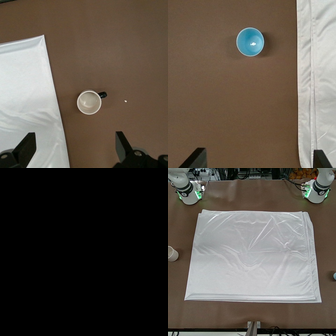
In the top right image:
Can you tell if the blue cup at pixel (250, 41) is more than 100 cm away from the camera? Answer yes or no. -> No
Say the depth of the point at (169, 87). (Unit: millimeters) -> It's 647 mm away.
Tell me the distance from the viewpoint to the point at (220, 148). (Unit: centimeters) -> Estimated at 65.3 cm.
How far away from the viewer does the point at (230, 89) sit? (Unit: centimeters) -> The depth is 61.6 cm.
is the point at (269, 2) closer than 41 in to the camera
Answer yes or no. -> Yes
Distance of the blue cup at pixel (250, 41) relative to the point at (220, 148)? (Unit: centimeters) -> Roughly 38.3 cm.
